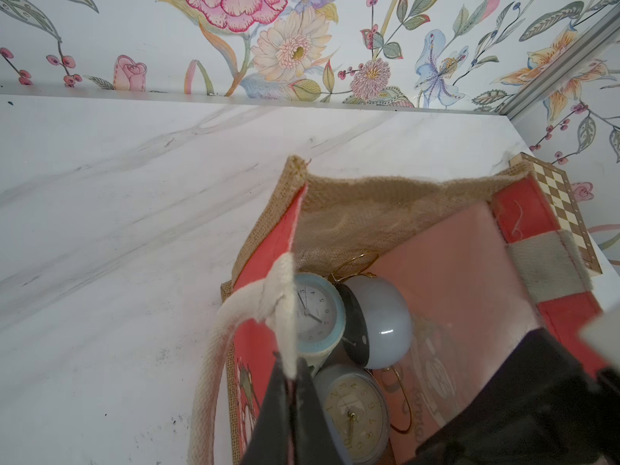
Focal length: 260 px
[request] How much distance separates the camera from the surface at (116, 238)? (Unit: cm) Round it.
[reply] 30 cm
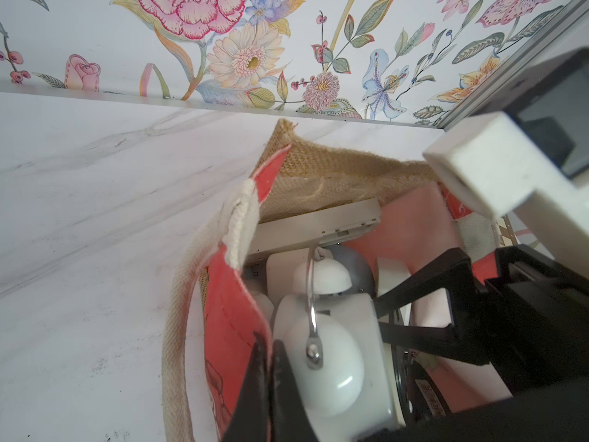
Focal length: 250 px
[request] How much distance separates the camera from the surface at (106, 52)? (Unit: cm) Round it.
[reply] 34 cm
